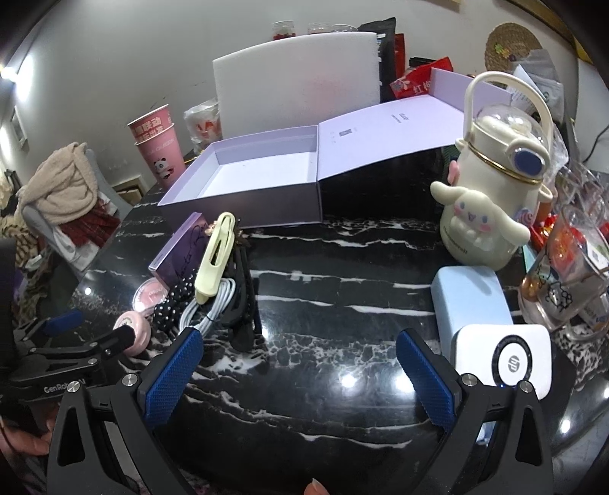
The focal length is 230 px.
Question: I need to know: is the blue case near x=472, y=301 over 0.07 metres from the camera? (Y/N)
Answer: Y.

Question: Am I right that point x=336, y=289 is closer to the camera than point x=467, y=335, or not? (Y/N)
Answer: N.

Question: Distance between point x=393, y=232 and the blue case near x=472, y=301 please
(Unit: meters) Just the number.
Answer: 0.128

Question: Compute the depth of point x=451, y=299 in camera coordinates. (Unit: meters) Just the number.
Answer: 0.160

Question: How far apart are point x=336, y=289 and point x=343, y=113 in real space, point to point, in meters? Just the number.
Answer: 0.337

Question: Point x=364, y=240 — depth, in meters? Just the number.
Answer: 0.256

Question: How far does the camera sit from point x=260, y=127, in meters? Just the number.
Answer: 0.430

